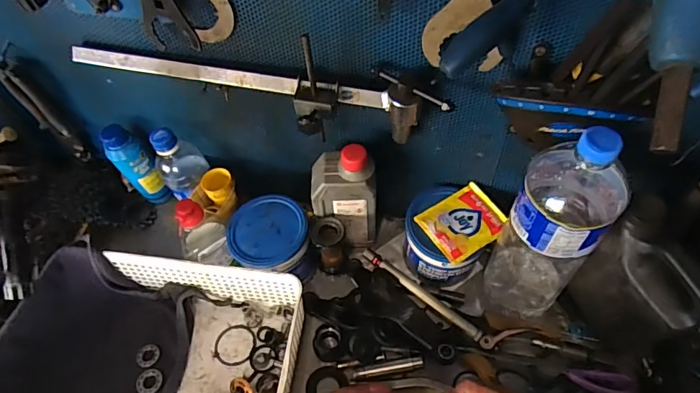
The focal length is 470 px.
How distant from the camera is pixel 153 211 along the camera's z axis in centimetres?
72.7

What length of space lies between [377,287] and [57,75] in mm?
501

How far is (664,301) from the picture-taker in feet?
1.442

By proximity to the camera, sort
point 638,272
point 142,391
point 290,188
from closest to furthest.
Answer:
point 638,272
point 142,391
point 290,188

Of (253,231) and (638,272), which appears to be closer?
(638,272)

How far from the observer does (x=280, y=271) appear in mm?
581

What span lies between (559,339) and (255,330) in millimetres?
382

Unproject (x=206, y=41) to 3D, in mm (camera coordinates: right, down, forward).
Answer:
(-153, -165, 498)

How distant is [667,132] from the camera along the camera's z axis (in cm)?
19.2

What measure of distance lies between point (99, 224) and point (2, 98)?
0.215m

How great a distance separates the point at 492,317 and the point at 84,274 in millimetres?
528

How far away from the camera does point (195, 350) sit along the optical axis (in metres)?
0.594

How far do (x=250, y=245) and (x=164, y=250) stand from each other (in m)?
0.200

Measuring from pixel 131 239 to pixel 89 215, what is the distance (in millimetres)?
68

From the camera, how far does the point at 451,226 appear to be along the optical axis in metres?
0.576

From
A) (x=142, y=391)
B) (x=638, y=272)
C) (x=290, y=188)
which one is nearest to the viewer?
(x=638, y=272)

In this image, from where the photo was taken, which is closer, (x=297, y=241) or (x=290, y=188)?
(x=297, y=241)

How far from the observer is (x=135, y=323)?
2.001ft

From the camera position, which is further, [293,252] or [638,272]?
[293,252]

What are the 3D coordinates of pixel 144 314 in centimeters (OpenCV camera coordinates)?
(-27.2, 15.6, 61.8)

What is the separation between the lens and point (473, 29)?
35.0 centimetres

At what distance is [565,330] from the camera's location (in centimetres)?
60.8

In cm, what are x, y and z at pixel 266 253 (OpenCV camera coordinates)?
(-10.3, 7.1, 57.6)
